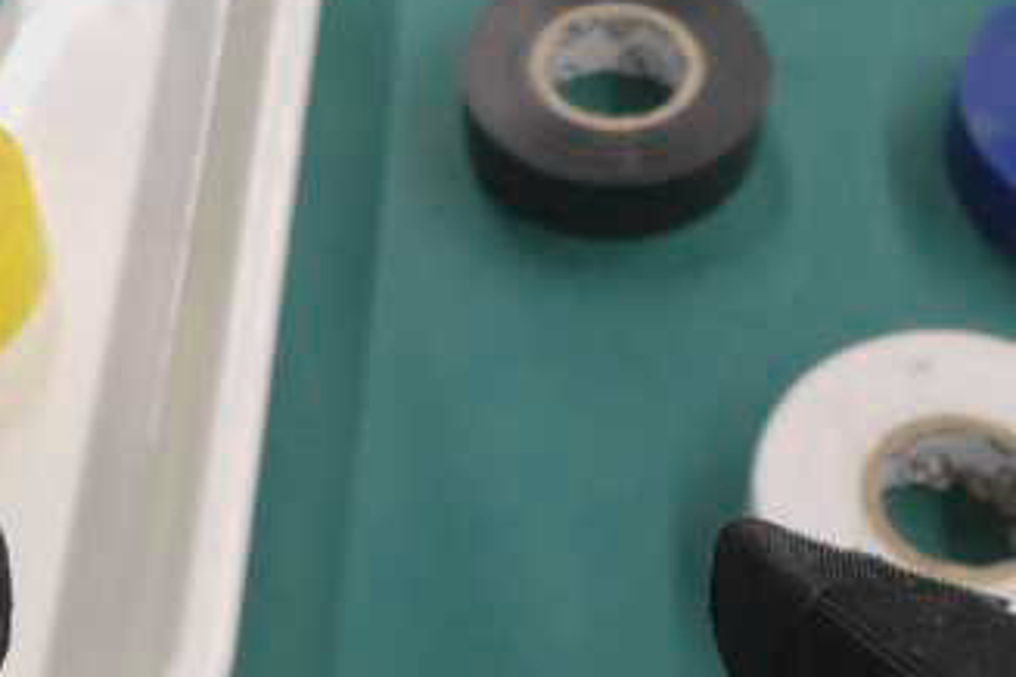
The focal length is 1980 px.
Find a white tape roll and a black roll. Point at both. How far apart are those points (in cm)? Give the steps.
White tape roll: pixel (974, 411), depth ≈ 38.2 cm
Black roll: pixel (573, 169), depth ≈ 41.6 cm
Difference in the image plane ≈ 9.0 cm
Depth difference = 41.6 - 38.2 = 3.4 cm
Total distance = √(difference in the image plane² + depth difference²) = √(9.0² + 3.4²) = 9.6 cm
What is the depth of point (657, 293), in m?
0.423
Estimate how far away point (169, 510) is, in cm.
39.1
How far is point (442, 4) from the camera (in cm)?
46.9
